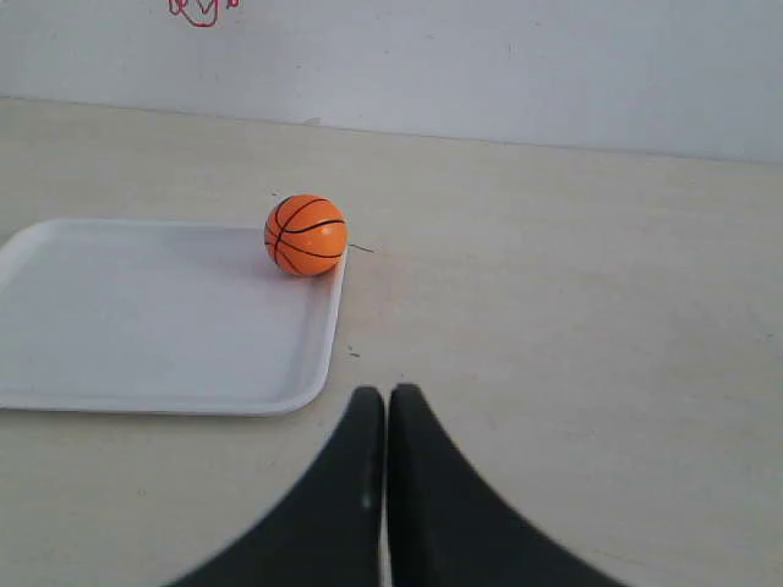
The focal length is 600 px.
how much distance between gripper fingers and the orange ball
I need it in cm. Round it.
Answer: Looks like 30 cm.
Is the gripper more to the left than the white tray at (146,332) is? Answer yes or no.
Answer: no
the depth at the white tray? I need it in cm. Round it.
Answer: About 40 cm.
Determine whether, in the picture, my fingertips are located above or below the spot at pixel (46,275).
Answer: The fingertips appear below the spot at pixel (46,275) in the picture.
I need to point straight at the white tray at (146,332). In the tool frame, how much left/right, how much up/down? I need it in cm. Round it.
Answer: Shift 16 cm left and 11 cm down.
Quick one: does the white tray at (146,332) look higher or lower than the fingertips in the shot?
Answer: The white tray at (146,332) is higher in the shot.
